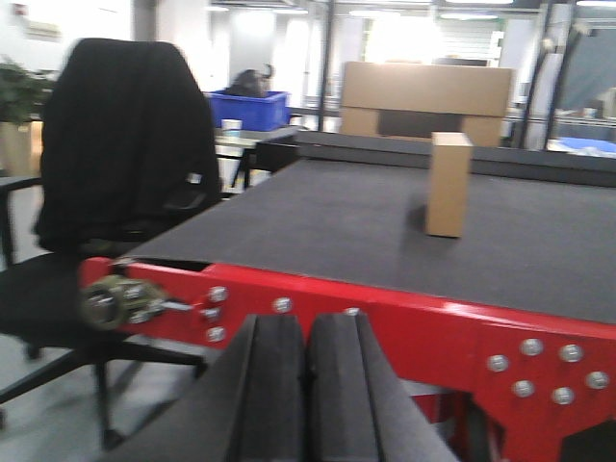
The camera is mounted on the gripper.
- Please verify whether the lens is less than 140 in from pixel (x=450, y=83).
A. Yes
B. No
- A. Yes
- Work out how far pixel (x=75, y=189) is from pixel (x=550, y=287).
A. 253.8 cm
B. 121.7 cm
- B. 121.7 cm
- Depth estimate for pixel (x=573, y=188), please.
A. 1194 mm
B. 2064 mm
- A. 1194 mm
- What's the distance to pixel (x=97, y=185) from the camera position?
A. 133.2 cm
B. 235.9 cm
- A. 133.2 cm
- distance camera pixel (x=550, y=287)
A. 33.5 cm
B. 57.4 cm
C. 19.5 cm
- B. 57.4 cm
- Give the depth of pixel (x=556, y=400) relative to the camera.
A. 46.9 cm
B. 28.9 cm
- A. 46.9 cm
